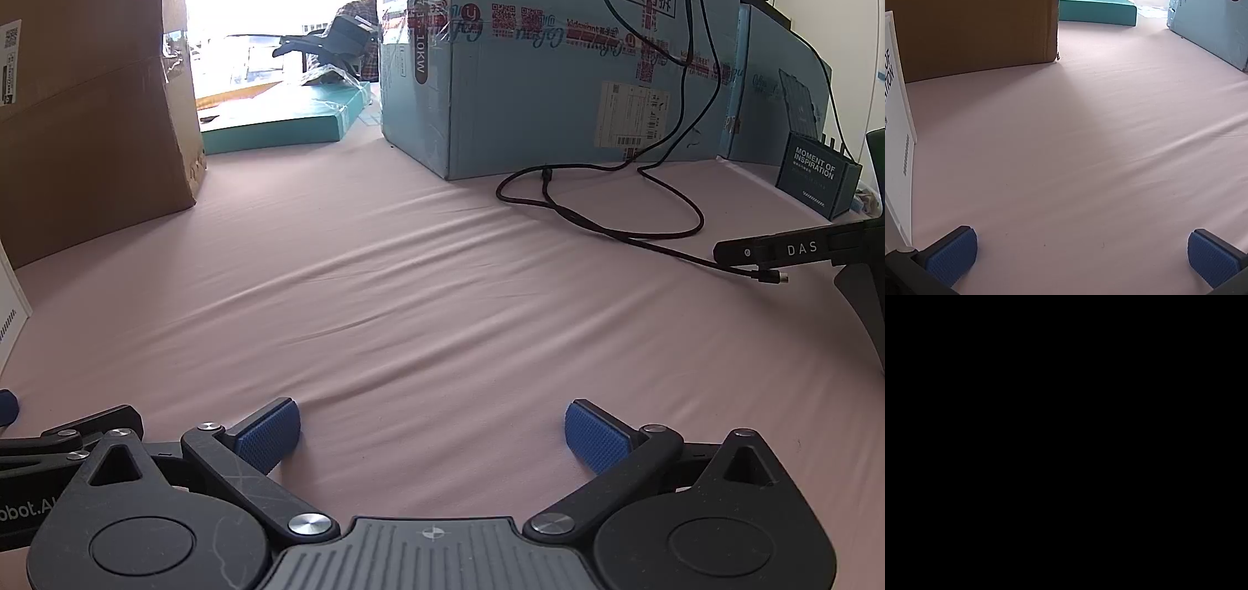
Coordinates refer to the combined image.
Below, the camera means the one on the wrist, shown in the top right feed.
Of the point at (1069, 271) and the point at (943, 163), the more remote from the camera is the point at (943, 163).
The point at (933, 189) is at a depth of 7.3 inches.
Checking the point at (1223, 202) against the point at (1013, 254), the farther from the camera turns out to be the point at (1223, 202).
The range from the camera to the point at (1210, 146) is 8.9 inches.
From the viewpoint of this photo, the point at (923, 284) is 3.0 inches away.
